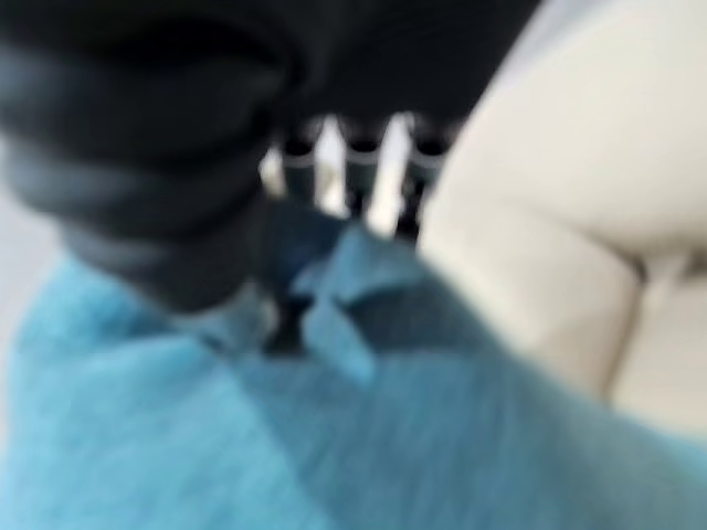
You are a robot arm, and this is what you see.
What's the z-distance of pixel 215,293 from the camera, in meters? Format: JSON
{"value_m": 0.081}

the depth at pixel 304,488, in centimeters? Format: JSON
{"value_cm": 7.3}

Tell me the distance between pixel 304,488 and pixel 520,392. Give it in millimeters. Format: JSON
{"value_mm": 59}

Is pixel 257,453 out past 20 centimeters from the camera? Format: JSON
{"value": false}

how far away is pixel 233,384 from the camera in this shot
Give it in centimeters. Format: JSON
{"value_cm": 8.8}

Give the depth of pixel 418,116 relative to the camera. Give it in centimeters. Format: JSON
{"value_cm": 7.9}

